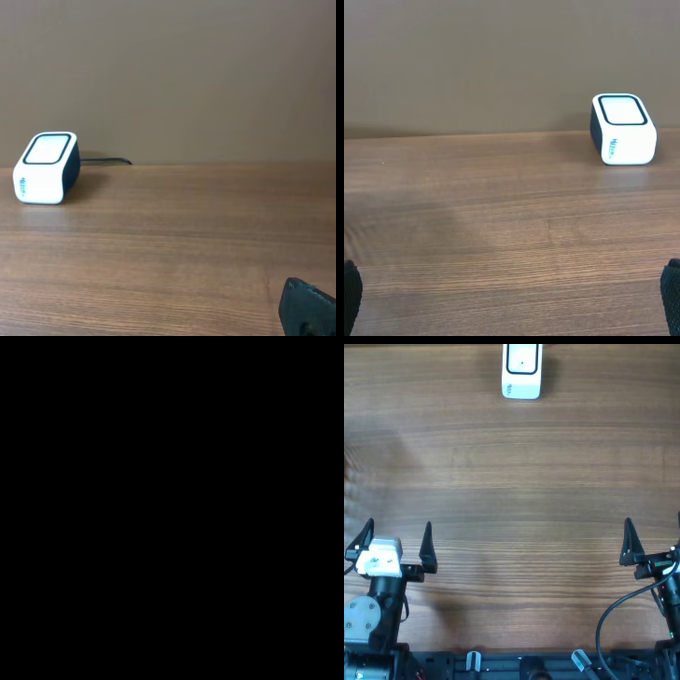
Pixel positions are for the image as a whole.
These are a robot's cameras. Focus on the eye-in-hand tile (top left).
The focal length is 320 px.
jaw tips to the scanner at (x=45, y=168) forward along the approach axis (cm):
40.0
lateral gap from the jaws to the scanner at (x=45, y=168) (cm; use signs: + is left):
13.5
